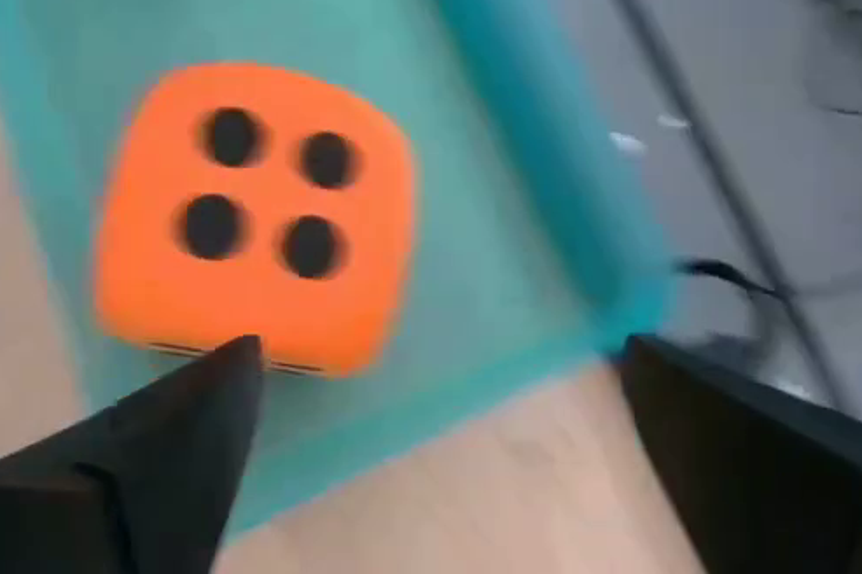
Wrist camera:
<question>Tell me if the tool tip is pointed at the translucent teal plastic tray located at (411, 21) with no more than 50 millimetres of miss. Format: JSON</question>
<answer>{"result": false}</answer>
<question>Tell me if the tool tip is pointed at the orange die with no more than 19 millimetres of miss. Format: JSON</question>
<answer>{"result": false}</answer>
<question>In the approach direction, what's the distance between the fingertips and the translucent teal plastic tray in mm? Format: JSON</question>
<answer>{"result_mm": 212}</answer>
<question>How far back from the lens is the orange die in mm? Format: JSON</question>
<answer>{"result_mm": 148}</answer>
